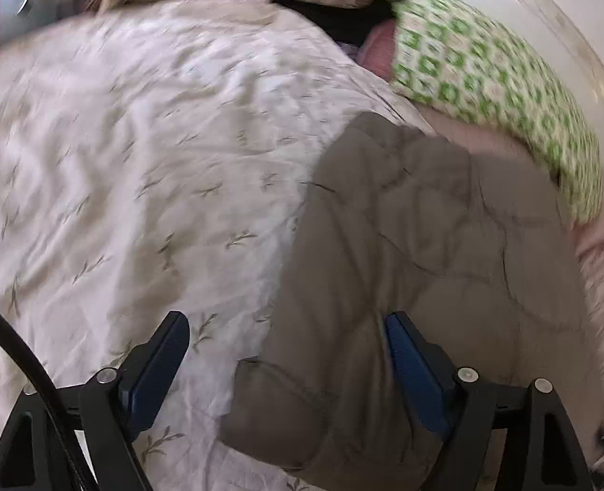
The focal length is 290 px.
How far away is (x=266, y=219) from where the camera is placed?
0.733 ft

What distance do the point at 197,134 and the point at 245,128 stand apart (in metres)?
0.054

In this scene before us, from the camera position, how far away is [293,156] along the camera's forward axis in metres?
0.285

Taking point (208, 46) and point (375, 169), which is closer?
point (375, 169)

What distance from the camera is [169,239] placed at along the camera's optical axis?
0.168 m

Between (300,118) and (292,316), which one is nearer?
(292,316)

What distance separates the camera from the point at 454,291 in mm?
141

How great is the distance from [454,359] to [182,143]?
0.246 meters

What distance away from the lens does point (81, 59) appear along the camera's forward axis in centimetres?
22.6

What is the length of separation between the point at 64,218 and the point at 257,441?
0.168 metres

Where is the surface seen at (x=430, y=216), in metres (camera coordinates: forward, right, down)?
(0.170, 0.081, -0.018)

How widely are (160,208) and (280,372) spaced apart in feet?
0.446

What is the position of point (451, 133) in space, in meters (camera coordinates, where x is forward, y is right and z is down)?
(0.498, 0.304, -0.221)

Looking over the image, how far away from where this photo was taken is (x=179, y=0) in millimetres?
366

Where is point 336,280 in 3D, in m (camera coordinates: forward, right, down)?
(0.121, 0.014, 0.014)

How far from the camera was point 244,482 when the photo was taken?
0.114 m

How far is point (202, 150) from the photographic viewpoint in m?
0.226

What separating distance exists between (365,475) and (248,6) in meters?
0.652

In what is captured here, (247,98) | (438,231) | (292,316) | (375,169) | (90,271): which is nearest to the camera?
(292,316)

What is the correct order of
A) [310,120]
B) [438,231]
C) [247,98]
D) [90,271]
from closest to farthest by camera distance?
[90,271]
[438,231]
[247,98]
[310,120]

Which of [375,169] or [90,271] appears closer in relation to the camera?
[90,271]

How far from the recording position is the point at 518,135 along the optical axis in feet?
1.462

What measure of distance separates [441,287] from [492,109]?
0.502 m
